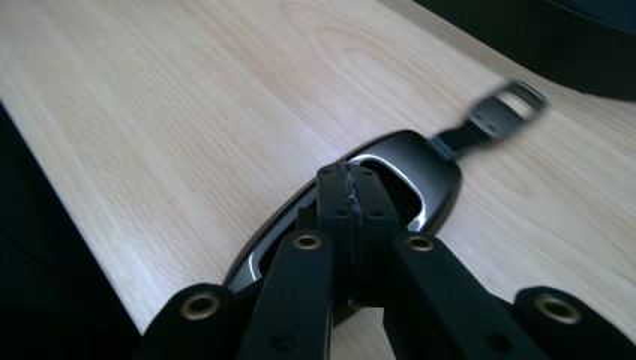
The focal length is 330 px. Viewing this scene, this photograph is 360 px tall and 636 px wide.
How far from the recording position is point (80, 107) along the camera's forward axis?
142 mm

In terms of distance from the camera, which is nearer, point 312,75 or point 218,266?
point 218,266

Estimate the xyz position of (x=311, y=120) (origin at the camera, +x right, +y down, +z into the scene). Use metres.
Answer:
(-0.003, -0.026, 0.142)

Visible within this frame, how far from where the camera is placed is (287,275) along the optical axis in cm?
6.1

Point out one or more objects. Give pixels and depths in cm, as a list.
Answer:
- fob (419,161): 10.6 cm

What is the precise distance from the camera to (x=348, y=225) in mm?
77

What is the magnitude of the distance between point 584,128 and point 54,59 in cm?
24.7

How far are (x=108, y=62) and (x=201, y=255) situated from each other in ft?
0.36

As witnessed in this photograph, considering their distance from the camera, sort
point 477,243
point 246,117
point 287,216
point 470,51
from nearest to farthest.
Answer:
1. point 287,216
2. point 477,243
3. point 246,117
4. point 470,51

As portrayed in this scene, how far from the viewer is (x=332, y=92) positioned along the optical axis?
0.493 feet

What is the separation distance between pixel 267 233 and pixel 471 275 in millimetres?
53

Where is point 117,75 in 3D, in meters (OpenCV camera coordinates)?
(-0.093, -0.049, 0.152)

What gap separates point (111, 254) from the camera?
0.11 m

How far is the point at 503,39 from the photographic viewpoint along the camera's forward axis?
0.520 feet

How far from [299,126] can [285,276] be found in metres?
0.09

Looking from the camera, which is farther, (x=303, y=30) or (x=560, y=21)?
(x=303, y=30)

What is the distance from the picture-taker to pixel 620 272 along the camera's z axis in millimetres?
114

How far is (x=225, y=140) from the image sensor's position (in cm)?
13.6
